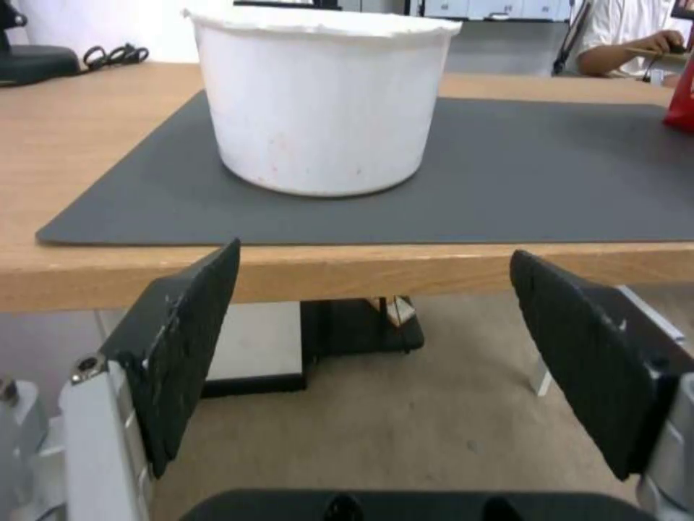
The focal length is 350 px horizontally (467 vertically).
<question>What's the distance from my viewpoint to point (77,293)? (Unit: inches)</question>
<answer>8.8 inches</answer>
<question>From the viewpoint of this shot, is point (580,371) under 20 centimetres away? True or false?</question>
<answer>true</answer>
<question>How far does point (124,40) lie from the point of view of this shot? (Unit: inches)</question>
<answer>29.2 inches</answer>
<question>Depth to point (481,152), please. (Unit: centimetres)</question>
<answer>38.3 centimetres</answer>
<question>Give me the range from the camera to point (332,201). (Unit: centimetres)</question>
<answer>28.5 centimetres</answer>
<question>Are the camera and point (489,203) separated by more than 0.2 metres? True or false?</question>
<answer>true</answer>
